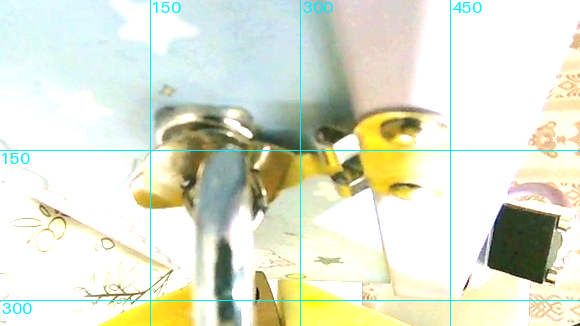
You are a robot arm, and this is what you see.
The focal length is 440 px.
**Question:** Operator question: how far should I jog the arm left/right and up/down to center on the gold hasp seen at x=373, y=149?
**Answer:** About 1.3 cm to the right and 5.0 cm up.

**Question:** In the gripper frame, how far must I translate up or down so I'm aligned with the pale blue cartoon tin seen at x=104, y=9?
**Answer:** Nudge it 6.5 cm up.

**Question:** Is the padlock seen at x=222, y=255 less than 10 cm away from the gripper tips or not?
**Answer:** yep

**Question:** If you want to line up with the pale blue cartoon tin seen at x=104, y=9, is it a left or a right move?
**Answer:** Should be left.

